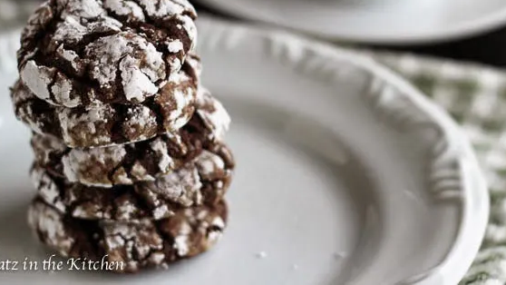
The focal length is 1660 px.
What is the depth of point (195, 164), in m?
0.436
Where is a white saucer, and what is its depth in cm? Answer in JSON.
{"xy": [432, 14], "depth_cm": 57.6}
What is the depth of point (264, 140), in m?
0.492
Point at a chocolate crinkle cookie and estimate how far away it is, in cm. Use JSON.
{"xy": [142, 194], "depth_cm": 42.9}
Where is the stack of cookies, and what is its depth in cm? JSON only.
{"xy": [122, 126], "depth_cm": 41.4}
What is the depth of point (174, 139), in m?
0.427
